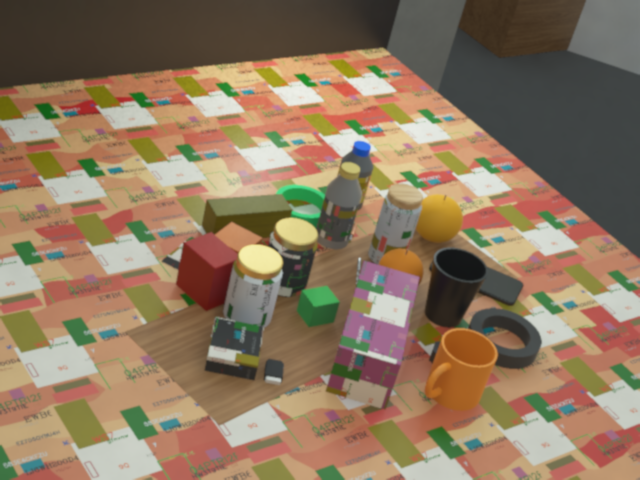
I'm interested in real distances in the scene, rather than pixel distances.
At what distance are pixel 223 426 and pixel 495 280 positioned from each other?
0.587 meters

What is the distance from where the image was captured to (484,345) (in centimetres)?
160.1

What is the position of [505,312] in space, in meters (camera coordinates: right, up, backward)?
(0.286, -0.112, -1.756)

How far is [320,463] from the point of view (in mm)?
1448

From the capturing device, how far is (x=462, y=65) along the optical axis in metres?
4.479

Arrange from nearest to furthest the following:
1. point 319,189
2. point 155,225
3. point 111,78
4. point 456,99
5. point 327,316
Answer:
point 327,316
point 155,225
point 319,189
point 111,78
point 456,99

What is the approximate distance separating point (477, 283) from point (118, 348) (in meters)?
0.529

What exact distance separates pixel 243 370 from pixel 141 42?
0.837 meters

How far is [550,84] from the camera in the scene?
4512 mm

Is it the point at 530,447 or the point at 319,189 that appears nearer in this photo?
the point at 530,447

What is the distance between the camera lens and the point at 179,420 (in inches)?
57.32

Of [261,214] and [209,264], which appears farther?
[261,214]

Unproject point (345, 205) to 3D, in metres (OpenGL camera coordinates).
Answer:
(0.040, 0.054, -1.787)

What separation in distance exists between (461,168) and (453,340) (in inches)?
23.73

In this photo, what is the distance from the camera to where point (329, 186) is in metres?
1.795

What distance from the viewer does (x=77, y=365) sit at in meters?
1.497

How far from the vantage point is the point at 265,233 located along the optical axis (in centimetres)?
181.4

